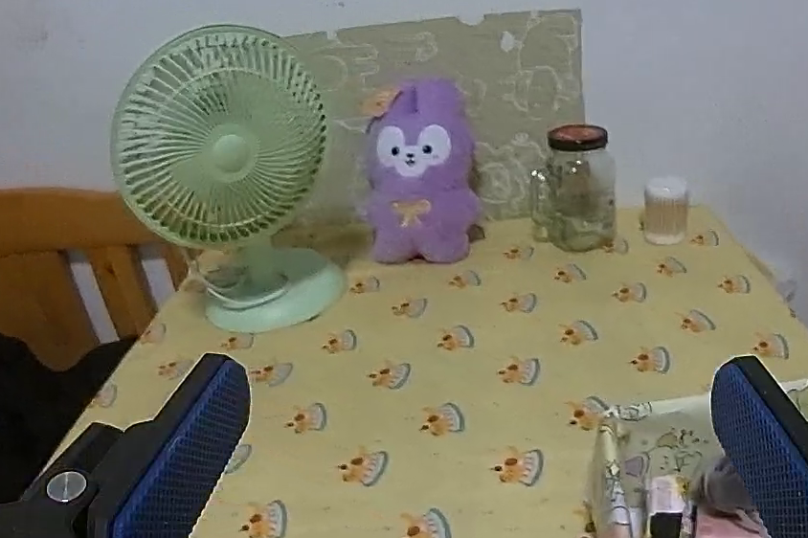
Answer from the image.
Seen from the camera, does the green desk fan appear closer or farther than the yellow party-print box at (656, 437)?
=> farther
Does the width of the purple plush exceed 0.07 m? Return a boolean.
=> true
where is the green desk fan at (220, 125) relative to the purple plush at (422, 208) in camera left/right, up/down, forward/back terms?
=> 0.160 m left, 0.076 m up, 0.211 m back
